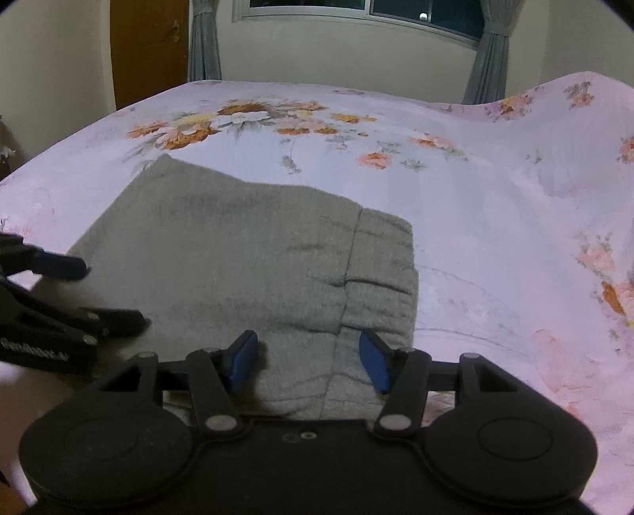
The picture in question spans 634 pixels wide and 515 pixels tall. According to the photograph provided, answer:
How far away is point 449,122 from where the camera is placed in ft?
2.26

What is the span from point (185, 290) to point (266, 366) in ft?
0.24

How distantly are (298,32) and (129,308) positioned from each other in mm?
1979

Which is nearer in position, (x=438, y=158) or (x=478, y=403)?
(x=478, y=403)

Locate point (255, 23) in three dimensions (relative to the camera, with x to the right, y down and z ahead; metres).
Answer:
(-0.369, -1.614, 1.404)

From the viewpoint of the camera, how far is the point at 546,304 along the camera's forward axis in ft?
0.75

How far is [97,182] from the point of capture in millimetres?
365

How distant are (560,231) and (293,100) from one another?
73.6 centimetres

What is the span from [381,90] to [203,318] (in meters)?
1.90

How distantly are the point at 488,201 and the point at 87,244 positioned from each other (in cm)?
48.9

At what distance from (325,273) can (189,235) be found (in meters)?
0.12

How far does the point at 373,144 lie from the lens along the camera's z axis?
0.48m

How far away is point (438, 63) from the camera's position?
1379 mm

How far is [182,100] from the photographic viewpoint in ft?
2.56

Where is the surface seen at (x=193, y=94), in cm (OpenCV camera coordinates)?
(-41.3, -61.3, 84.5)

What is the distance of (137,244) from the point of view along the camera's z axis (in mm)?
214

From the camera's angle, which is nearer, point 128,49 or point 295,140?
point 295,140

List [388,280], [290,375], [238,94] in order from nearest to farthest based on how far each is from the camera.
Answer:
1. [290,375]
2. [388,280]
3. [238,94]

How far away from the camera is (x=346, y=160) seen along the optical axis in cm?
41.9

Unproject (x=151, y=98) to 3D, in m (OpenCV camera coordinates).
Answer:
(-0.587, -0.632, 0.834)

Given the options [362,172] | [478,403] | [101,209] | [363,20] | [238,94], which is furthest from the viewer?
[363,20]

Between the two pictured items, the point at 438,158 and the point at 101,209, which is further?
the point at 438,158

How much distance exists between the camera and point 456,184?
1.280 ft
